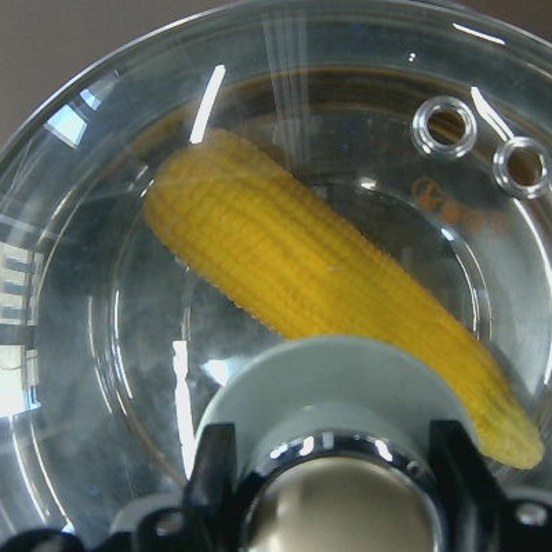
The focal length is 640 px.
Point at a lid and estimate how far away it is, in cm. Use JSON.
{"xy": [480, 158], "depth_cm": 22.1}
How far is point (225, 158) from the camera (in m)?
0.226
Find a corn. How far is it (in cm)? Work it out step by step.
Position in the image: (244, 224)
Endpoints: (167, 161), (537, 461)
Span in pixels = √((537 − 167)² + (461 − 161)²) = 476 px
True span ≈ 17.8 cm
Distance = focal length × true span / span in pixels = 640 × 17.8 / 476 = 23.9 cm
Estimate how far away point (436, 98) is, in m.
0.202
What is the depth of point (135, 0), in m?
0.309
